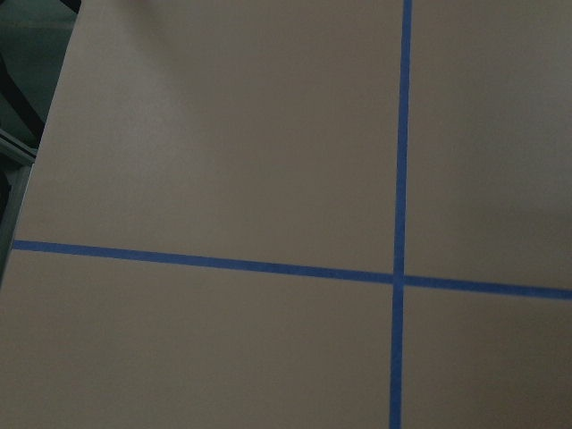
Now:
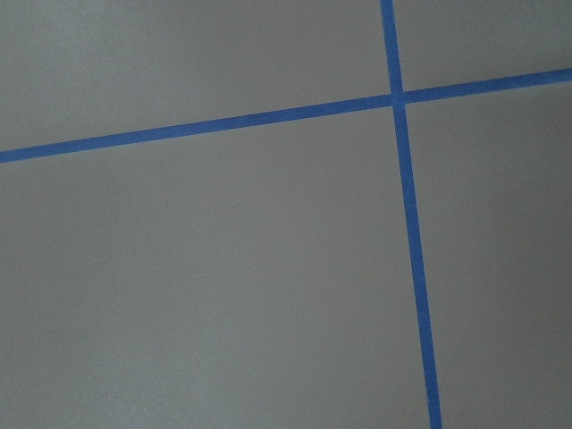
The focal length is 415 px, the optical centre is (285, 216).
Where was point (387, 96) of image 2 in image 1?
[389, 275]
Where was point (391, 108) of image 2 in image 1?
[391, 286]
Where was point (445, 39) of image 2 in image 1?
[445, 240]
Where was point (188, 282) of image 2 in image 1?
[173, 403]
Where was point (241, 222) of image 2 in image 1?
[238, 357]
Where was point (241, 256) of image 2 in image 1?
[230, 389]
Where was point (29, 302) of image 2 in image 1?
[21, 385]
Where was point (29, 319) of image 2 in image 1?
[15, 402]
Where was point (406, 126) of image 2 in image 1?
[402, 305]
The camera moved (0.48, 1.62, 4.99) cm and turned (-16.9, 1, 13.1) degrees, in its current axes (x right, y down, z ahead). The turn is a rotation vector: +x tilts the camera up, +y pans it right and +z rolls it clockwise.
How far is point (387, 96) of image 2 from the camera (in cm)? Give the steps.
In image 1: (389, 275)
Lens distortion: small
With the camera's turn undone = (389, 275) rotated by (16.9, -1, -13.1) degrees = (379, 128)
Parallax in y = 128 - 96 = 32 px
Pixels from centre = 128 - 216 = -88 px
Depth = (focal length * move down - pixels from centre * move ahead) / parallax = (415 * 1.62 - (-88) * 4.99) / 32 = (672.3 - (-439.12)) / 32 = 1111.42 / 32 = 34.7 cm
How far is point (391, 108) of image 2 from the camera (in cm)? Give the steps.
In image 1: (391, 286)
Lens distortion: small
With the camera's turn undone = (391, 286) rotated by (16.9, -1, -13.1) degrees = (383, 139)
Parallax in y = 139 - 108 = 31 px
Pixels from centre = 139 - 216 = -77 px
Depth = (focal length * move down - pixels from centre * move ahead) / parallax = (415 * 1.62 - (-77) * 4.99) / 31 = (672.3 - (-384.23)) / 31 = 1056.53 / 31 = 34.1 cm
